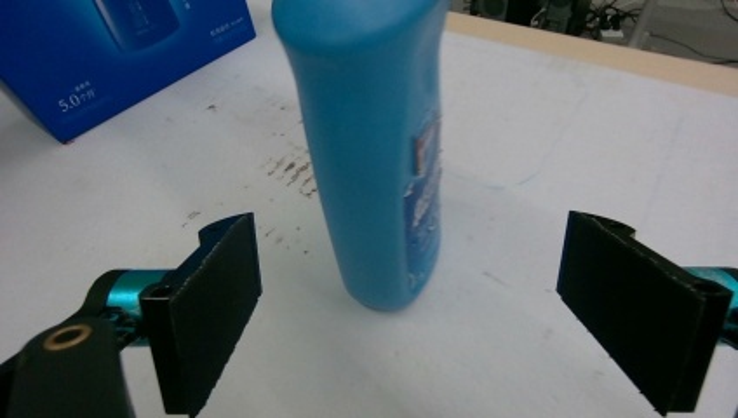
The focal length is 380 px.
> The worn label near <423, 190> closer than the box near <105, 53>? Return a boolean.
true
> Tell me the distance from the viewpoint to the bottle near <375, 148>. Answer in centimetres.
13.8 centimetres
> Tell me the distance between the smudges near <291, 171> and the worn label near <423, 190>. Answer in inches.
6.5 inches
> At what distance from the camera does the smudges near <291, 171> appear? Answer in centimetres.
30.5 centimetres
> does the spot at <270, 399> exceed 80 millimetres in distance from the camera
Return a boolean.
true
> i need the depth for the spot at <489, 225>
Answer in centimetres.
25.1 centimetres
